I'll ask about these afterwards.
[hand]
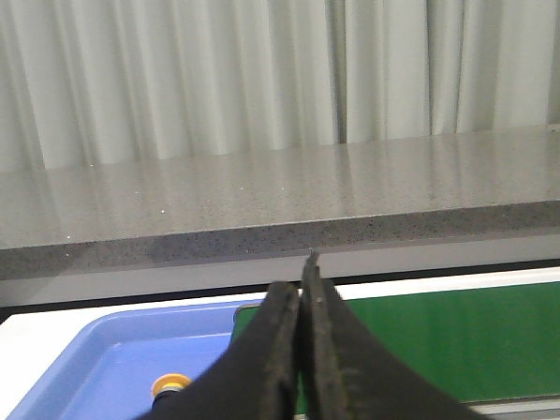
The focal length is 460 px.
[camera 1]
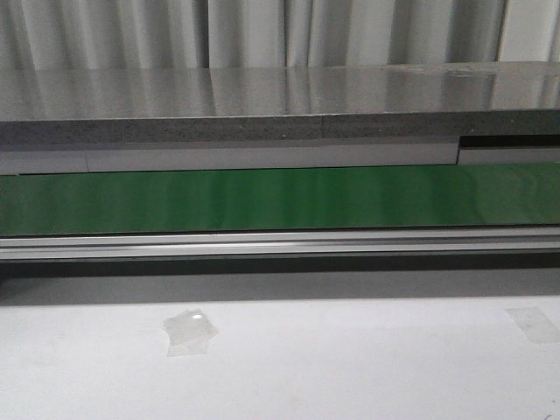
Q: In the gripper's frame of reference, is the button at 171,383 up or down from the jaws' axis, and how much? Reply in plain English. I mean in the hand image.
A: Around 21.8 centimetres down, I think.
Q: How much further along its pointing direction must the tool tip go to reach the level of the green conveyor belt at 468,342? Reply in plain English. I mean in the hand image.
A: Estimated 20.4 centimetres.
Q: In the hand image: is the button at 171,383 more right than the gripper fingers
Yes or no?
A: No.
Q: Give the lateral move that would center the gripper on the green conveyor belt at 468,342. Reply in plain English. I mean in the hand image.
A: I'd say 13.5 centimetres right.
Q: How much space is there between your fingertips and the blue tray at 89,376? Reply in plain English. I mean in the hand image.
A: The blue tray at 89,376 is 44.3 centimetres away.
